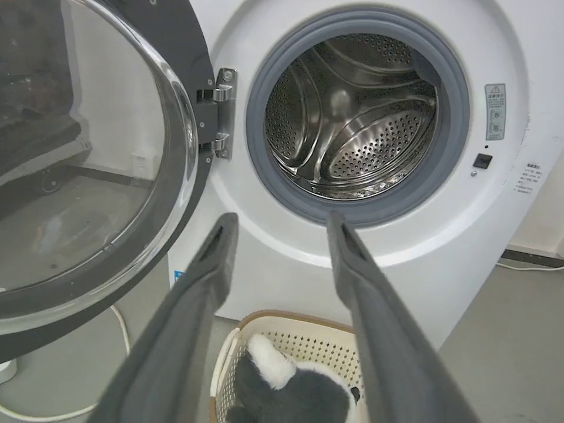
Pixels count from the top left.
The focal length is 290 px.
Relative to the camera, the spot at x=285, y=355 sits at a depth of 53.4 cm.
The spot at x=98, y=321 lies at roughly 63.6 cm from the camera.
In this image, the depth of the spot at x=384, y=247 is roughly 51.9 cm.
